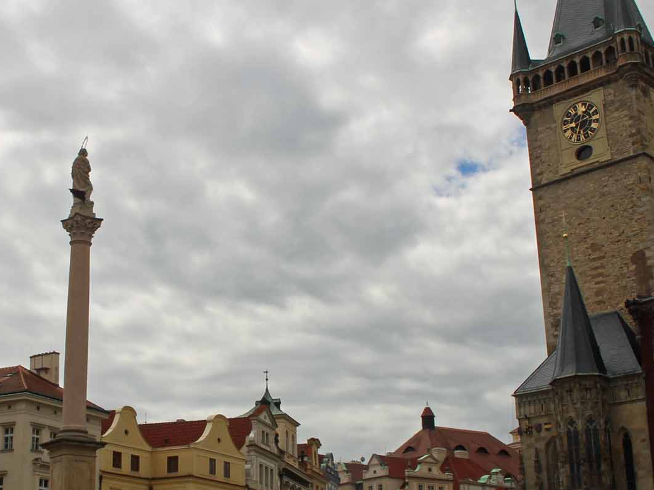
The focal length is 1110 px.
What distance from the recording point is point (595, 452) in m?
50.2

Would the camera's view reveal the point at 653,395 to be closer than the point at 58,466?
No

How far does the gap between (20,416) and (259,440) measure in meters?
20.0

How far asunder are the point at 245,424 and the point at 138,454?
1030cm

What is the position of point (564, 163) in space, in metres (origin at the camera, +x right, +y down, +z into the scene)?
(12.91, -4.43, 62.59)

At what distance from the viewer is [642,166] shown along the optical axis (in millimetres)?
59399

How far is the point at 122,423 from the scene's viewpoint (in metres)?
61.9

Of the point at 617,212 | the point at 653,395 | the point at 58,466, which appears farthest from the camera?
the point at 617,212

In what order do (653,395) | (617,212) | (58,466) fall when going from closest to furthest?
(58,466) < (653,395) < (617,212)

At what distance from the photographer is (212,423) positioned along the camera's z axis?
213 feet

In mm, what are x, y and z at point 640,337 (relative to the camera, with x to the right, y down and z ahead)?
(14174, 4225, 52195)

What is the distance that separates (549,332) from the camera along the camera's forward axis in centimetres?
6051

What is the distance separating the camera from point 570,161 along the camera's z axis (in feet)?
205

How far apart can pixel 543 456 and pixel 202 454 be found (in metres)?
20.0

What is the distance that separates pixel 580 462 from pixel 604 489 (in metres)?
1.53

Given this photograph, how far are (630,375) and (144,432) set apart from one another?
29.1 meters

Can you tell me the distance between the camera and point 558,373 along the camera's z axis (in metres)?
52.6

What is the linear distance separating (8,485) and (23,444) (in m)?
2.14

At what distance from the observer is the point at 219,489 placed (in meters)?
64.1

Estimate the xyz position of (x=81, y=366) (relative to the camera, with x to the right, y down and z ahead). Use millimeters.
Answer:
(-6427, 3195, 28552)

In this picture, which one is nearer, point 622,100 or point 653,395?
point 653,395

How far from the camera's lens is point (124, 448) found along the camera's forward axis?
6125 cm

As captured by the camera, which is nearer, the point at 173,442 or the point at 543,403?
the point at 543,403
